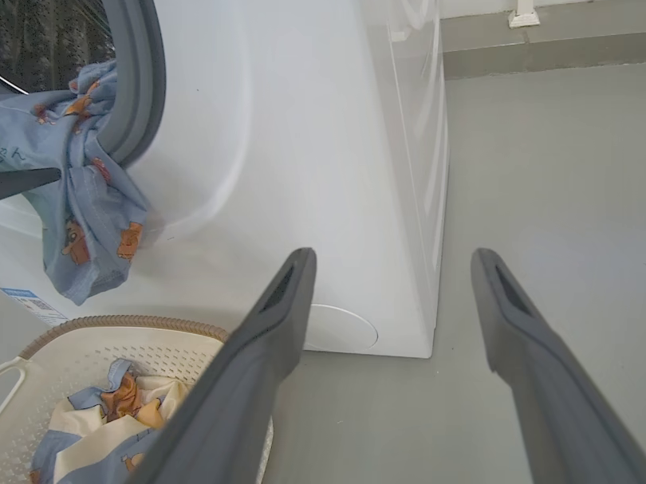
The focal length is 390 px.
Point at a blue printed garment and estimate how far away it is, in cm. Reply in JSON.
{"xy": [14, 131], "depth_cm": 29.4}
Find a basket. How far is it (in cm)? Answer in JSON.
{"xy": [170, 347], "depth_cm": 41.3}
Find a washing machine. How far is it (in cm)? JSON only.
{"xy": [258, 10], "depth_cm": 19.3}
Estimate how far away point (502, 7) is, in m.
0.94
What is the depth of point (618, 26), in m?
0.82
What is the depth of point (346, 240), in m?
0.30
